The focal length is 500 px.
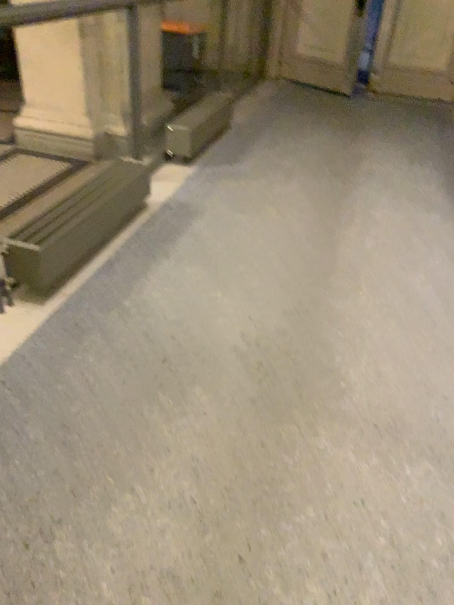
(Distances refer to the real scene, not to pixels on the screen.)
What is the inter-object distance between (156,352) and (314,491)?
91 centimetres

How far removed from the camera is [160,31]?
161 inches

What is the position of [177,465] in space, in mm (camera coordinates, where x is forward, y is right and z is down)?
(1719, -167, 583)

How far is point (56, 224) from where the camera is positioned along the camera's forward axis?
3.01 m

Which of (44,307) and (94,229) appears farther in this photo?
(94,229)

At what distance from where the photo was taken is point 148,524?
1.53 m

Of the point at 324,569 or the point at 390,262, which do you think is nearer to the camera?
the point at 324,569

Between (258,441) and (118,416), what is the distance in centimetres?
53

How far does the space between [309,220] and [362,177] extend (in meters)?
1.15

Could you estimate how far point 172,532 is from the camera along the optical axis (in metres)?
1.52

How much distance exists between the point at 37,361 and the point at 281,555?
48.7 inches

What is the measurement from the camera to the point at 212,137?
4469mm

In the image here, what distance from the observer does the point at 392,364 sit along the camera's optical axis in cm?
226

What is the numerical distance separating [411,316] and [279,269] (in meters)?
0.77

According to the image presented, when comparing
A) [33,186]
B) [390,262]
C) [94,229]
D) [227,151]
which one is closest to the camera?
[94,229]

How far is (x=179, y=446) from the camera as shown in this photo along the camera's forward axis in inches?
70.4

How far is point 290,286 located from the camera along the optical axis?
9.06ft

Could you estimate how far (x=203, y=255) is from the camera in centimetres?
297

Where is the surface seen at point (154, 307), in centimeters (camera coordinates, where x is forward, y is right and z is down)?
(249, -36, 6)

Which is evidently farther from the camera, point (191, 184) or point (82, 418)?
point (191, 184)

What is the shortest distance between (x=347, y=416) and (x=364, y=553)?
0.56 metres

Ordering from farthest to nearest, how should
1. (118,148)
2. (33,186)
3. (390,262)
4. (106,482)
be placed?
1. (118,148)
2. (33,186)
3. (390,262)
4. (106,482)

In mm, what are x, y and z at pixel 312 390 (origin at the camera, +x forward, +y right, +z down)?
(2084, 358, 391)
